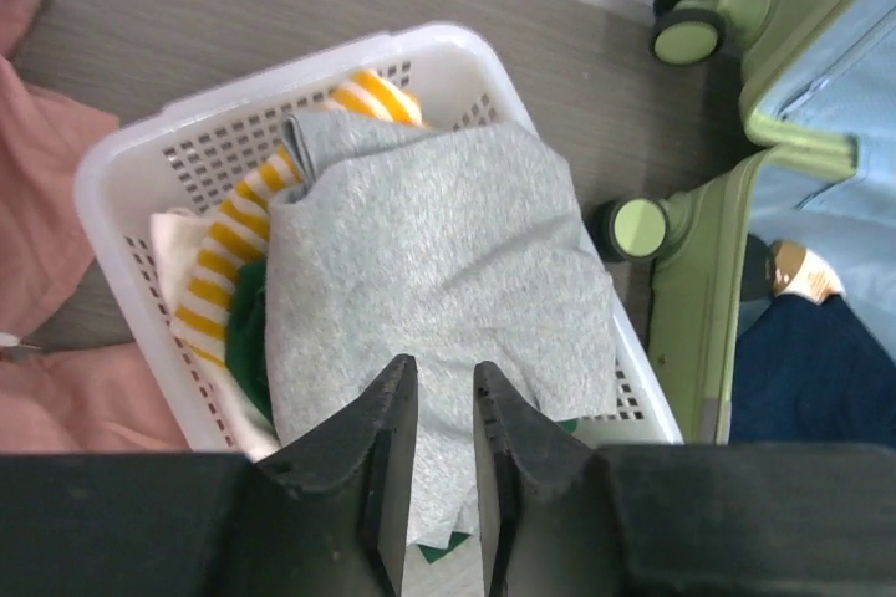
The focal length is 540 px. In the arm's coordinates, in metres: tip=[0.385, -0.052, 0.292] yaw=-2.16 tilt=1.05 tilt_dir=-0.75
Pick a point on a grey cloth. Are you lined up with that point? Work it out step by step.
Grey cloth: pixel (447, 236)
Going straight down, the gripper lands at: (352, 377)
Gap right in the image ~ 0.037 m
Gap up in the image ~ 0.074 m
Image right, in the arm's axes = (cos(yaw), sin(yaw)) = (cos(-2.16), sin(-2.16)) = (-0.556, -0.831)
Image up, in the arm's axes = (-sin(yaw), cos(yaw)) = (0.831, -0.556)
Move = gap right * image right + gap up * image up = 0.037 * (-0.556, -0.831) + 0.074 * (0.831, -0.556) = (0.041, -0.072) m
Target = tip + move = (0.385, -0.052) + (0.041, -0.072) = (0.426, -0.124) m
Distance to move = sqrt(0.041**2 + (-0.072)**2) = 0.083 m
Lined up (within 0.02 m)? 0.083 >= 0.02, so no
